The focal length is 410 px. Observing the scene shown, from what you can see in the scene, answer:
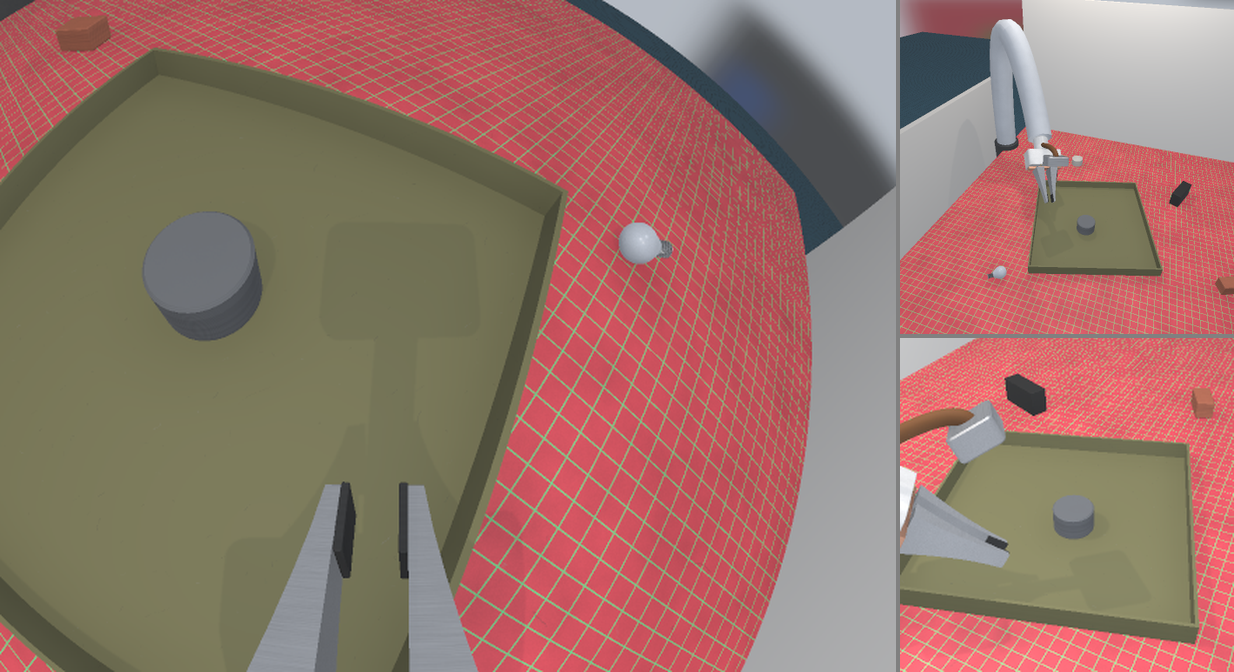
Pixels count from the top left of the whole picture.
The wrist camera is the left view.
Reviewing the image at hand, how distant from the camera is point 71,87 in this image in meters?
0.178

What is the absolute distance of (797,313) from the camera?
12.40 inches

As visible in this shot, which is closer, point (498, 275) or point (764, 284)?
point (498, 275)

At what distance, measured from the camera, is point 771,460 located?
0.735 feet

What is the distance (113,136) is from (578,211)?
30.5 cm

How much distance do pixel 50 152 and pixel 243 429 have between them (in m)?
0.217

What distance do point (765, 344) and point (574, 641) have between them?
10.84 inches

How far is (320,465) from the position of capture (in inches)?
5.68

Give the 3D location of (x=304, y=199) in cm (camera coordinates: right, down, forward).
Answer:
(-7.2, -6.9, 18.9)

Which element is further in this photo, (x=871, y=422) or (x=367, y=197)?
(x=871, y=422)

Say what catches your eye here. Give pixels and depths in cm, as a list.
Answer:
- tray (237, 431): 13.9 cm
- cylinder (203, 274): 12.9 cm
- bulb (642, 243): 22.4 cm
- block (83, 32): 17.8 cm

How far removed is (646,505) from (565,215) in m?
0.176

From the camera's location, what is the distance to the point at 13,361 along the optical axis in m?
0.111

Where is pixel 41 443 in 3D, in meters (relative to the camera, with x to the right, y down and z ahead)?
(-0.171, 0.046, 0.106)

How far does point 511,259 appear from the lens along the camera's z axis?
21.1 cm

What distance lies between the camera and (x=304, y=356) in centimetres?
15.9

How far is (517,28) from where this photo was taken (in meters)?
0.368
